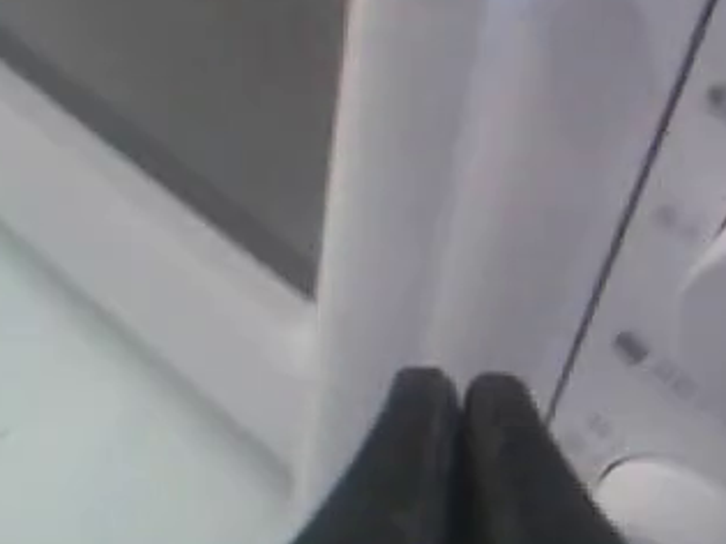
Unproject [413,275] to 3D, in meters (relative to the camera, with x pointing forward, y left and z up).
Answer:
(0.186, -0.008, -0.001)

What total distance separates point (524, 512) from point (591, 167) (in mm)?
89

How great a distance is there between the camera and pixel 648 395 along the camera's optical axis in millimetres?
188

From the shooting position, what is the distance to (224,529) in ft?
1.072

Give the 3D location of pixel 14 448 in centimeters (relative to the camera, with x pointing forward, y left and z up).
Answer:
(33.7, 9.7, -4.9)

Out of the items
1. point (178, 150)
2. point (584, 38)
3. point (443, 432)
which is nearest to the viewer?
point (443, 432)

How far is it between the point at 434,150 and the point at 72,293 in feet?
0.778

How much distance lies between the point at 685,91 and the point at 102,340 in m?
0.252

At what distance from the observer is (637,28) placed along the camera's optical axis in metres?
0.149

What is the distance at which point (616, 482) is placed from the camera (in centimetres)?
20.1

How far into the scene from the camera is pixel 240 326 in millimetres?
299

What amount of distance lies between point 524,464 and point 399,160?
81 mm

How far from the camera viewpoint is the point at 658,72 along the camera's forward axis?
0.494ft

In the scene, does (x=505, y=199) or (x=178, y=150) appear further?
(x=178, y=150)

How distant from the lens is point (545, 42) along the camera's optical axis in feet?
0.512

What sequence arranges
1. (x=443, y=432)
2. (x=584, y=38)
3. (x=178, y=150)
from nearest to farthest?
(x=443, y=432), (x=584, y=38), (x=178, y=150)

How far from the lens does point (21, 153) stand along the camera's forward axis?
33.8cm

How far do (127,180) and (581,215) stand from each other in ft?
0.570

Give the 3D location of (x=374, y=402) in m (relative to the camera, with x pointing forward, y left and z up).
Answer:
(0.214, -0.002, -0.024)

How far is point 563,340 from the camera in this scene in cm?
19.4

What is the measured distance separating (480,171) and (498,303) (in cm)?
3.3

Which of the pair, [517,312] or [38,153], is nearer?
[517,312]
